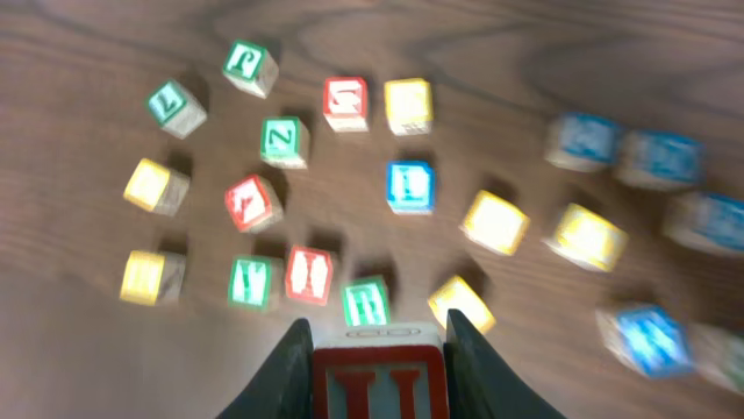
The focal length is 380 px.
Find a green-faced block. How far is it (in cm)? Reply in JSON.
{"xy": [363, 295], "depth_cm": 26.5}
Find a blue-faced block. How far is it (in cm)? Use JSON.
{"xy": [409, 174], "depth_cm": 27.2}
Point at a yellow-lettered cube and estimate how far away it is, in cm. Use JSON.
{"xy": [494, 225], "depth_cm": 26.1}
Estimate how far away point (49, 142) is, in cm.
34.6
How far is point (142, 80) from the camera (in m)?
0.34
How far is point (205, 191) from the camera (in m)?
0.32
